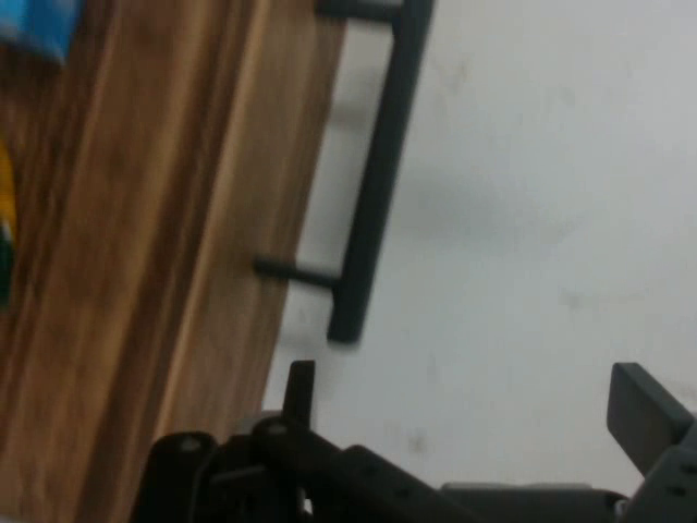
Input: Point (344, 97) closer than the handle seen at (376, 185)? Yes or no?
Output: No
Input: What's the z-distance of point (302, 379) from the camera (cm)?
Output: 16.2 centimetres
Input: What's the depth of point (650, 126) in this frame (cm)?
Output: 34.9 centimetres
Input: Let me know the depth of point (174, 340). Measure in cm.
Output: 24.2 centimetres
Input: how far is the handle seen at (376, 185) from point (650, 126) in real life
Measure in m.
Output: 0.154 metres
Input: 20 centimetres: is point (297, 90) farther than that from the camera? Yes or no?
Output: Yes
